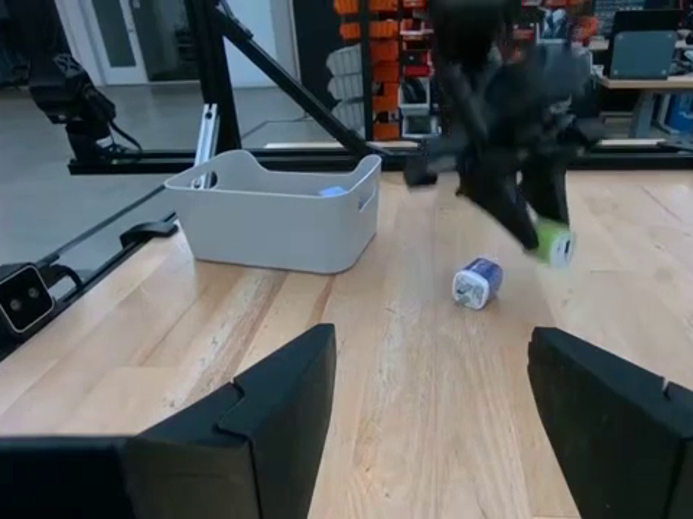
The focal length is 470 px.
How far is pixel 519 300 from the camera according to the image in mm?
395

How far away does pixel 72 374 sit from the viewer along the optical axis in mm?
352

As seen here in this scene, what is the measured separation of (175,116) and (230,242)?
12.052 ft

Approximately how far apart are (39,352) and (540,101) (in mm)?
423

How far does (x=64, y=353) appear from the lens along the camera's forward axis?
37.6cm

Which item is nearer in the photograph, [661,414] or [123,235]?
[661,414]

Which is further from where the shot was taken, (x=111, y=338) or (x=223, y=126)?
(x=223, y=126)

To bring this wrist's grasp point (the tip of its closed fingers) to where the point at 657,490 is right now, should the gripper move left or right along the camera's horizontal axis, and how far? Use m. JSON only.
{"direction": "right", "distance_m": 0.022}

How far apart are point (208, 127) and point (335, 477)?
58.9 centimetres

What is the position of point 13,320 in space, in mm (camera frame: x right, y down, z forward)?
(-266, 49, 395)

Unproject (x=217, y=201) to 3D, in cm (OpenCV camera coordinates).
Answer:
(-12.1, -5.5, 45.4)

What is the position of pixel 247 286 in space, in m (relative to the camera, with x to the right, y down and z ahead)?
(-0.092, 0.025, 0.453)

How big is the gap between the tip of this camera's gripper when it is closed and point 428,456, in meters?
0.180

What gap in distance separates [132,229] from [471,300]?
42.1cm

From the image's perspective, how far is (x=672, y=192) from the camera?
0.614m

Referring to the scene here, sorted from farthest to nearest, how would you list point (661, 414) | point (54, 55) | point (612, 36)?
point (612, 36), point (54, 55), point (661, 414)

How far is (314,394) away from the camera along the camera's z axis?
0.281 ft

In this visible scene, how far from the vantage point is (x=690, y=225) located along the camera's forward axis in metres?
0.512

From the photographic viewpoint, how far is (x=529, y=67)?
331mm

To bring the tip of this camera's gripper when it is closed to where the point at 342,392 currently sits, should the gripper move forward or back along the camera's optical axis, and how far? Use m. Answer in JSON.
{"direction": "forward", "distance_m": 0.205}

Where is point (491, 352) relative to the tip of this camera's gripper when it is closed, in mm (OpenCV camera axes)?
(88, 49, 229)

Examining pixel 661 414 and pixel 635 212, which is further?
pixel 635 212

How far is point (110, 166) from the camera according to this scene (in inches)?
34.24

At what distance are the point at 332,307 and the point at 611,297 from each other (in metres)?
0.243

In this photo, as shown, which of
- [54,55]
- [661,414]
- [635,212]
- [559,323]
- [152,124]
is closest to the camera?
[661,414]

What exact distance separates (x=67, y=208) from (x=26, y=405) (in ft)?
9.124

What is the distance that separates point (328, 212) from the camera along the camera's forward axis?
1.416 ft
